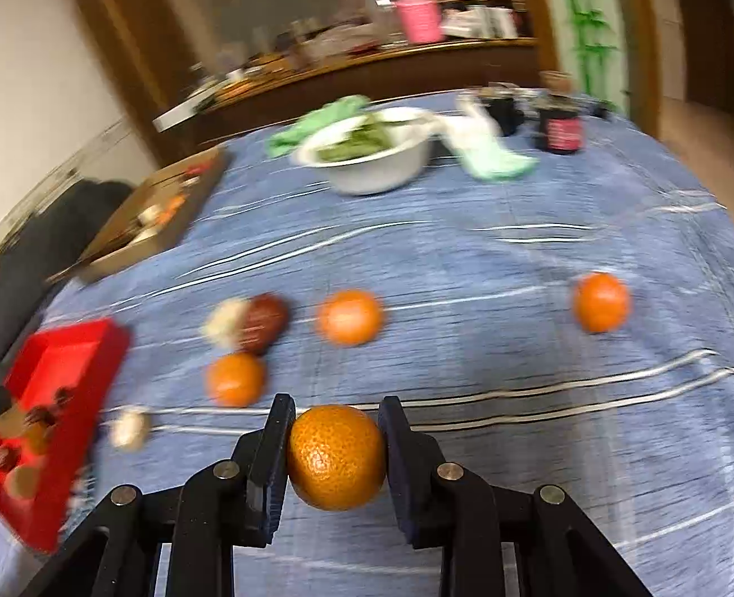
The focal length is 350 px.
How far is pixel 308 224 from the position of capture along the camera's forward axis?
0.318 meters

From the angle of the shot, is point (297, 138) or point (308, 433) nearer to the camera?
point (308, 433)

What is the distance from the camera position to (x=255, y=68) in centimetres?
84.3

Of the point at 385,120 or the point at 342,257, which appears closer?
the point at 342,257

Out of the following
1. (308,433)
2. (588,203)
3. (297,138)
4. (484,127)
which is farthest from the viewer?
(297,138)

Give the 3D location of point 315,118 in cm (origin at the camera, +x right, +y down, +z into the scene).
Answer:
(-7.9, -29.6, 50.7)

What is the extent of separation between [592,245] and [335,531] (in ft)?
0.808

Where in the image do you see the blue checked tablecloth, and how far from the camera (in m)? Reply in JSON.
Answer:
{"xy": [535, 264], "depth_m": 0.197}

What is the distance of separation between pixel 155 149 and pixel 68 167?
0.432 m

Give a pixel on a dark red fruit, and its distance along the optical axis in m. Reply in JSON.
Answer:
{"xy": [264, 322], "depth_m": 0.220}

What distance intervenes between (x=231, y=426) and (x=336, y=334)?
0.089 metres

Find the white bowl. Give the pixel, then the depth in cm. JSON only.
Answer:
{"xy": [372, 163], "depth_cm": 29.3}

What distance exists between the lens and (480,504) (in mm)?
65

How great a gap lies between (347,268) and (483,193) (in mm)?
140

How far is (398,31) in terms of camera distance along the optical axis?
60.9 cm

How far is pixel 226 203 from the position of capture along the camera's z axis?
43.8 centimetres

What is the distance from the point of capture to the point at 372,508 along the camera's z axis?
0.463ft

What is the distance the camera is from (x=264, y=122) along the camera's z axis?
0.852m

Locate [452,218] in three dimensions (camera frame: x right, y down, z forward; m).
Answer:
(0.071, -0.065, 0.273)

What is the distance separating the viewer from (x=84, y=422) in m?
0.207
